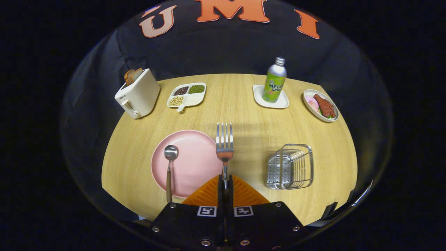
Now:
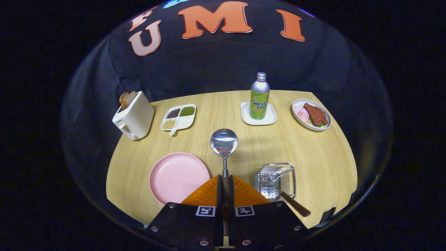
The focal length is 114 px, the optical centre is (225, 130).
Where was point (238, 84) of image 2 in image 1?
[250, 68]
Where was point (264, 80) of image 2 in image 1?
[282, 64]
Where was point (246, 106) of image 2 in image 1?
[259, 88]
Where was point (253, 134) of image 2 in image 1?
[266, 116]
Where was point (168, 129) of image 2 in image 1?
[175, 106]
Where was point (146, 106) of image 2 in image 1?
[152, 84]
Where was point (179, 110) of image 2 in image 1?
[187, 87]
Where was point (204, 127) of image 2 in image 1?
[214, 105]
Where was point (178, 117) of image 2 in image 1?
[187, 94]
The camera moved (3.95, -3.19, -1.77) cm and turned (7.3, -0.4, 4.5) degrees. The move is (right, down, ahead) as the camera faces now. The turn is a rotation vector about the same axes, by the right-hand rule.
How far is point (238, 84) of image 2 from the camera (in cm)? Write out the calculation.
Match in image 1: (250, 68)
Lens distortion: too large to triangulate
Depth ≈ 62.0 cm
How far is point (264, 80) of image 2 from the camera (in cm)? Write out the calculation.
Match in image 1: (282, 64)
Lens distortion: too large to triangulate
Depth ≈ 29.2 cm
